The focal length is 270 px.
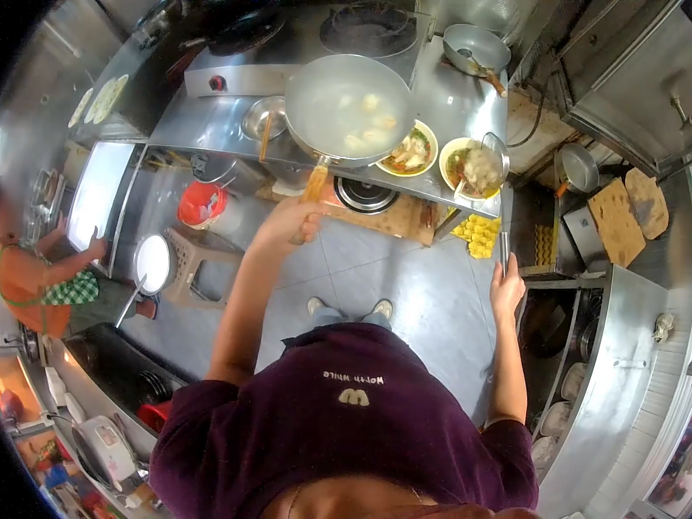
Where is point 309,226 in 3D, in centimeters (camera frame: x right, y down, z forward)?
(-5.1, -4.5, 36.1)

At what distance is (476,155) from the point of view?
0.586 metres

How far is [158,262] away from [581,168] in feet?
6.350

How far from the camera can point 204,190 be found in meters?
1.376

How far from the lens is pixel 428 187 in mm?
663

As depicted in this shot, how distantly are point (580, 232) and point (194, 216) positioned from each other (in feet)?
6.122

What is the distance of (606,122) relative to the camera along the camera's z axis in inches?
14.75

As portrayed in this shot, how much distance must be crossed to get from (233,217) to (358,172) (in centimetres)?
101.8

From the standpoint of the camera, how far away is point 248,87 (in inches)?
27.53

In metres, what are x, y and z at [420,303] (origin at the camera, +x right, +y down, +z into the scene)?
(0.397, 0.236, 1.379)

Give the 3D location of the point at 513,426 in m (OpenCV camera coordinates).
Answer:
(0.218, 0.230, 0.252)

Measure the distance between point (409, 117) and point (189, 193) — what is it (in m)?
1.288

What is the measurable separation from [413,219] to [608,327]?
92.4 cm

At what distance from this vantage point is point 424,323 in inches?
53.41

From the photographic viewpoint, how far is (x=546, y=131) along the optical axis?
0.818 meters

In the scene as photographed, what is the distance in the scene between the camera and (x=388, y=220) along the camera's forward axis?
1162 millimetres

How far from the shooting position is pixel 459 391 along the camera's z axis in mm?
1271
